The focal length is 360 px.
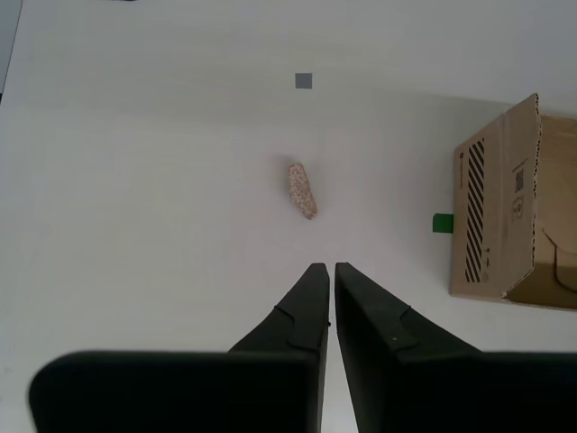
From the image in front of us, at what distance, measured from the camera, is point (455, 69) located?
483 millimetres

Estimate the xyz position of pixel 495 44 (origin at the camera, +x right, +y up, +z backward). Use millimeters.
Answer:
(279, 245, -490)

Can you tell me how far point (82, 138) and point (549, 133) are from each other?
2.001 ft

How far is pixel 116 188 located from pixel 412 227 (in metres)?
0.381

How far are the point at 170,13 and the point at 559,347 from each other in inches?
26.37

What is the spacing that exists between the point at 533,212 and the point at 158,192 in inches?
16.10

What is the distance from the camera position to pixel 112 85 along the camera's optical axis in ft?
1.533

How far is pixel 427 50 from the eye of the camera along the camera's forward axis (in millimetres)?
485

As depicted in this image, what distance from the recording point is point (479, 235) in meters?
0.391

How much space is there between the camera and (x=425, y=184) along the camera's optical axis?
0.462m

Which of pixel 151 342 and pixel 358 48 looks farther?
pixel 358 48

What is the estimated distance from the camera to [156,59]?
0.472 m

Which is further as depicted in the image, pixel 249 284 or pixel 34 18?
pixel 34 18

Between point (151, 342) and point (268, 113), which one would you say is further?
point (268, 113)

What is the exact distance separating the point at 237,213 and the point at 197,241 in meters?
0.060

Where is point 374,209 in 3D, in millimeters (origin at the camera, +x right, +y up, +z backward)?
(101, 13, -456)

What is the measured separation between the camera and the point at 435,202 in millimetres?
460

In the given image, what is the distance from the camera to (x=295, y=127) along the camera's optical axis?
18.36 inches

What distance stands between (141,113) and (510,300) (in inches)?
20.54

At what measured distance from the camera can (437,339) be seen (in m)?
0.061

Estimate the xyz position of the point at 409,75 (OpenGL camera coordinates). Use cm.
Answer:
(15.5, 19.7, -47.9)
